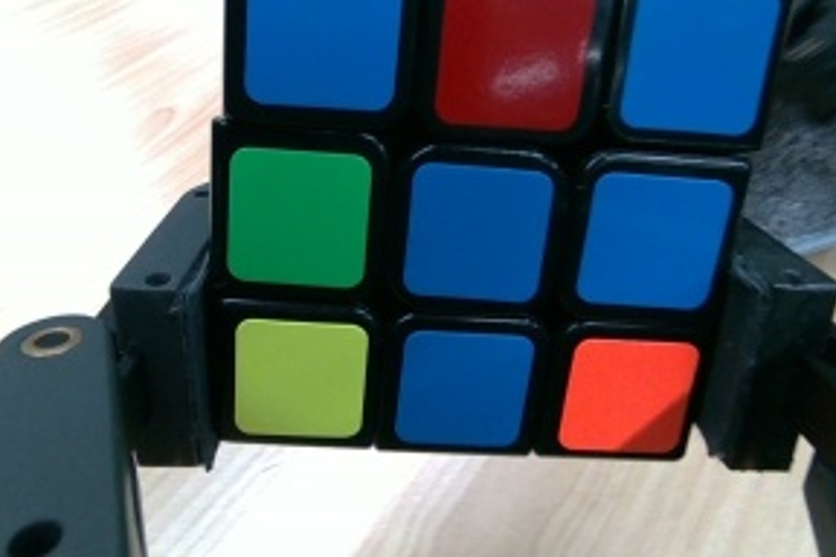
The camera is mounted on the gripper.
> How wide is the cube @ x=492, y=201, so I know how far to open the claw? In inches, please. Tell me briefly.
The cube @ x=492, y=201 has a width of 0.7 in.
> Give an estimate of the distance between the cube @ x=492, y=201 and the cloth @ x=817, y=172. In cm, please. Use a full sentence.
The straight-line distance between the cube @ x=492, y=201 and the cloth @ x=817, y=172 is 22.8 cm.
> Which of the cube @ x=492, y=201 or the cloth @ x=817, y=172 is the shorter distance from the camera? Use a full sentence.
Of the cube @ x=492, y=201 and the cloth @ x=817, y=172, the one in front from the camera's view is the cube.
